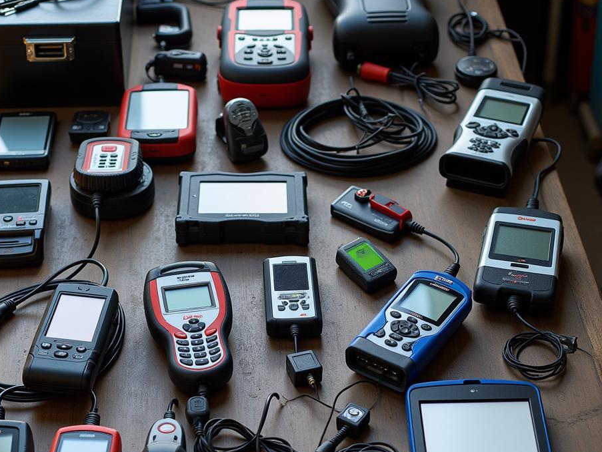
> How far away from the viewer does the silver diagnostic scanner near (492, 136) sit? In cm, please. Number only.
195.8
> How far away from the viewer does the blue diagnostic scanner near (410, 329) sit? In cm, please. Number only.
168.3
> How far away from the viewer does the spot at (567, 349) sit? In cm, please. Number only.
169.4
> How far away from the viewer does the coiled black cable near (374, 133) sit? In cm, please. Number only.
204.6
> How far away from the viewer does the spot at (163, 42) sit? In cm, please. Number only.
225.8
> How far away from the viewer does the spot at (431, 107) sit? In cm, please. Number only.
212.3
